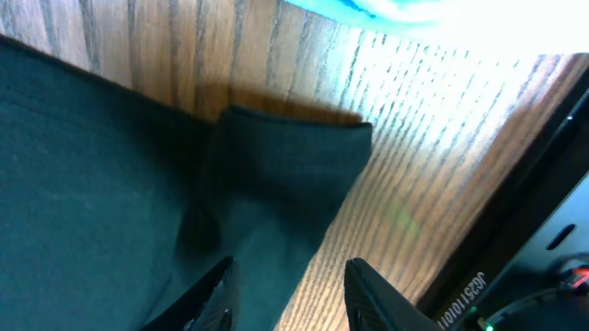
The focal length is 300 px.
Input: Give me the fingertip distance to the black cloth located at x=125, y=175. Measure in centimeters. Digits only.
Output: 7.1
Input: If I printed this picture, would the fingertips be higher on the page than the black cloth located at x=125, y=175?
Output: no
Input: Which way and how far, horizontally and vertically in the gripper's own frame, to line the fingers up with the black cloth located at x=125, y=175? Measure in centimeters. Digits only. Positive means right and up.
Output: (-6.2, 2.2)
